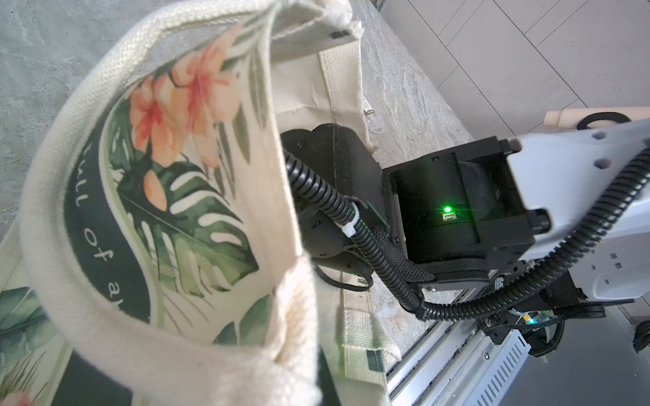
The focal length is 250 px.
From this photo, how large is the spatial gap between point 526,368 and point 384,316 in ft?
0.915

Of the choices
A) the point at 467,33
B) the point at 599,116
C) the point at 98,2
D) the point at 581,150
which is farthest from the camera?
the point at 467,33

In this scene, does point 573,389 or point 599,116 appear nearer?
point 599,116

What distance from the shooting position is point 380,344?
1.140 ft

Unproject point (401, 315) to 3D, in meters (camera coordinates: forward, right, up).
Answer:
(0.384, 0.114, -0.160)

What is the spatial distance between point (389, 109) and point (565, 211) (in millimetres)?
494

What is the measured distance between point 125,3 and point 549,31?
2.713ft

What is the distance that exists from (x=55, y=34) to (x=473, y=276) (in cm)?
55.6

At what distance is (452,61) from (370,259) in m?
0.800

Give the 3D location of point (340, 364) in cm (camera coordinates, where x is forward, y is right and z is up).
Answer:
(31.4, 1.8, -19.1)

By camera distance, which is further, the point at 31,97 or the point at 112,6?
the point at 112,6

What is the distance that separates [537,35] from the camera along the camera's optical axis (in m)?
0.601

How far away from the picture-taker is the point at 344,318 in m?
0.339

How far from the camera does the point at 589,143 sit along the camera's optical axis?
0.415 ft

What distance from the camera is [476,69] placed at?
70.0 cm

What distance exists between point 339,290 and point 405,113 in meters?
0.418

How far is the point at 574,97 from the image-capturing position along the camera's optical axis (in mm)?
587

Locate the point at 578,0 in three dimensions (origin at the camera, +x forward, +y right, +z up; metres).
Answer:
(0.546, 0.495, 0.371)

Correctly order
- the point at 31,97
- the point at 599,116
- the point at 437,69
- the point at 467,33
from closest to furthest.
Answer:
the point at 599,116
the point at 31,97
the point at 467,33
the point at 437,69

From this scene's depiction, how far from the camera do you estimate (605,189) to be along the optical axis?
0.386ft

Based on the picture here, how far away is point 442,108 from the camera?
2.176ft

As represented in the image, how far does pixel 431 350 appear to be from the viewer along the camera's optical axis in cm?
38.2

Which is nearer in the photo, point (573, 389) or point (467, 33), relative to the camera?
point (573, 389)
